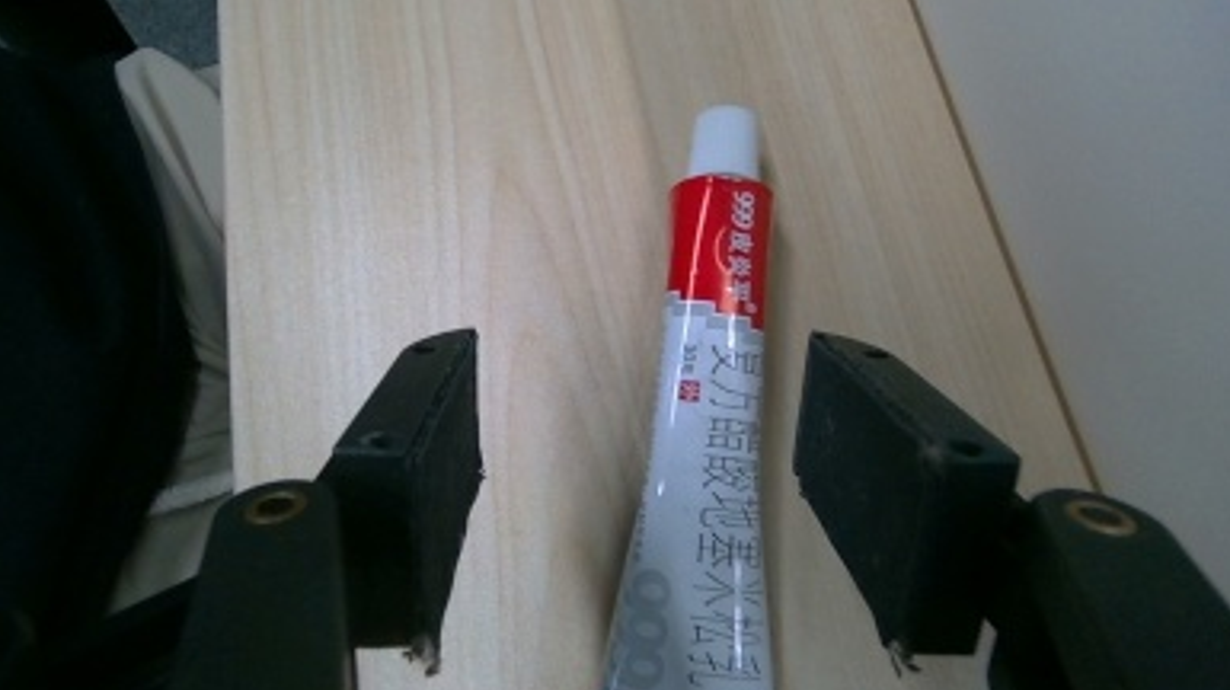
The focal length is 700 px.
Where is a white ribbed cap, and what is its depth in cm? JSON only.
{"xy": [723, 154], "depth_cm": 14.0}
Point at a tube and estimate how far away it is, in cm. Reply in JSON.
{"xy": [688, 656], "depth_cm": 12.0}
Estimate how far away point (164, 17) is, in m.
1.017
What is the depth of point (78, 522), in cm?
20.0
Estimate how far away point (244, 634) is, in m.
0.049
